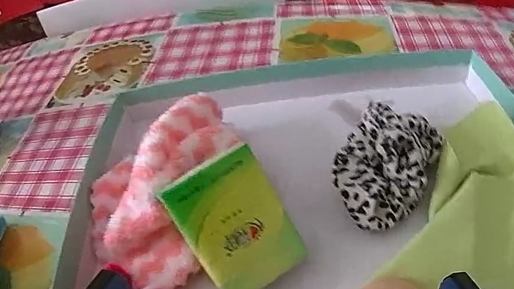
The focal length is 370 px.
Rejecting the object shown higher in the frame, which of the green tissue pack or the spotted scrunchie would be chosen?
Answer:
the green tissue pack
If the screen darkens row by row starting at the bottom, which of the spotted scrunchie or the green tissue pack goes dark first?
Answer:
the green tissue pack
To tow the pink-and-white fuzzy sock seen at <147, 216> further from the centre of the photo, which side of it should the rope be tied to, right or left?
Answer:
left
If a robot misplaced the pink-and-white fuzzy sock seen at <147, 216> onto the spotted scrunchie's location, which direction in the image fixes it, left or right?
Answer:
left
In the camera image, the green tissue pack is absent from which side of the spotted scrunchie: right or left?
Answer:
right
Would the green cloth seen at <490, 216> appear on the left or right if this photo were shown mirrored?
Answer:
left
